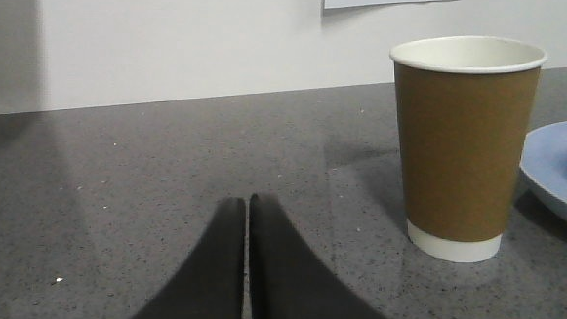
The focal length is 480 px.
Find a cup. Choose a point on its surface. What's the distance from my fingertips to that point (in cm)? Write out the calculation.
Where the fingertips would meet: pixel (245, 225), depth ≈ 12.0 cm
Cup: pixel (465, 88), depth ≈ 26.9 cm
Ahead = object depth - fingertip depth = 26.9 - 12.0 = 14.9 cm
Right of the fingertips ≈ 12.3 cm
Down from the fingertips ≈ -3.9 cm
Straight-line distance = √(ahead² + right² + down²) = √(14.9² + 12.3² + (-3.9)²) = 19.7 cm
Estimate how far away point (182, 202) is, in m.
0.39
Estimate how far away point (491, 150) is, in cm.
28.0
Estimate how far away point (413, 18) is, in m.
0.68
